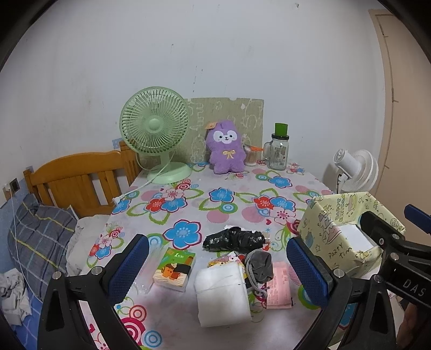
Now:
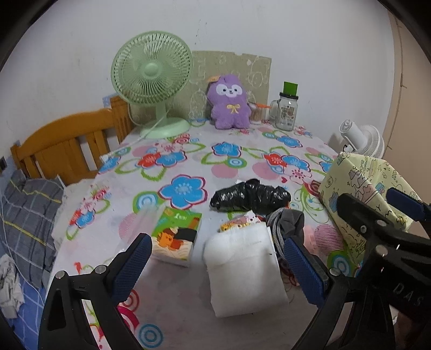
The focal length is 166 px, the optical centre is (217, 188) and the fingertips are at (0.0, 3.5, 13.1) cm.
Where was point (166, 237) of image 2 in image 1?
[168, 270]
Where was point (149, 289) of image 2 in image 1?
[154, 306]
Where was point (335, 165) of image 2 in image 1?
[309, 208]
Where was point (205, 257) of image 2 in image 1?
[195, 285]
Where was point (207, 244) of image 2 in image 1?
[196, 275]
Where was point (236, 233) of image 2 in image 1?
[216, 269]
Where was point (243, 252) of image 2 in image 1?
[220, 282]
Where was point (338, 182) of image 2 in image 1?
[311, 223]
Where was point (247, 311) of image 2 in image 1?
[222, 324]
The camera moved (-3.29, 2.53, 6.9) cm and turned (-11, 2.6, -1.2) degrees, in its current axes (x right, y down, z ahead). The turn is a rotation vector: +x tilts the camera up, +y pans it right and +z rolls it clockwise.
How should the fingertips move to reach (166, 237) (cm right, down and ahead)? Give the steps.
In image 1: (168, 270)
Lens distortion: too large to triangulate
Depth ≈ 18.2 cm
Right of the camera ≈ -5.9 cm
Down from the camera ≈ 5.8 cm
From the fingertips = (right, down, depth) - fingertips = (-5.9, 5.8, 18.2) - (0.0, 3.5, 13.1) = (-5.9, 2.3, 5.1) cm
Is that point where the fingertips would close? no
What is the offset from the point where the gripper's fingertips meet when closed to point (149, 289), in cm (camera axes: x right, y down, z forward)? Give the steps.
In image 1: (154, 306)
Lens distortion: too large to triangulate
Depth ≈ 15.1 cm
Right of the camera ≈ -7.7 cm
Down from the camera ≈ 11.4 cm
From the fingertips = (right, down, depth) - fingertips = (-7.7, 11.4, 15.1) - (0.0, 3.5, 13.1) = (-7.7, 7.9, 2.0) cm
Is that point where the fingertips would close? no
